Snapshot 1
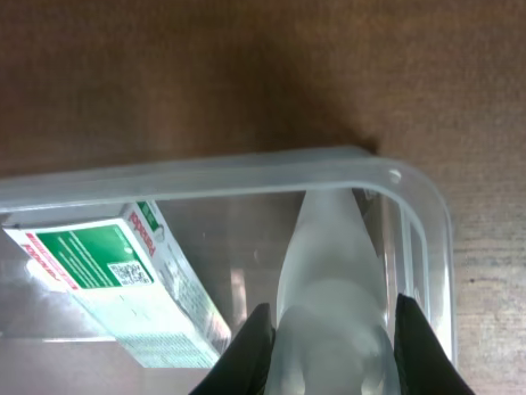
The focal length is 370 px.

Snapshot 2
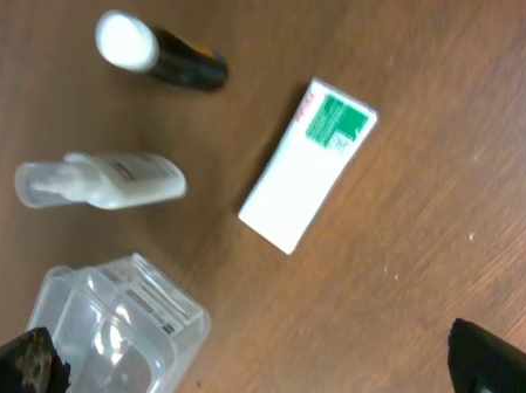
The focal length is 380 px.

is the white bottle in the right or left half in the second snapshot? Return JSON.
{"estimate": "left"}
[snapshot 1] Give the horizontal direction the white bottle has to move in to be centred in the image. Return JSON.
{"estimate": "left"}
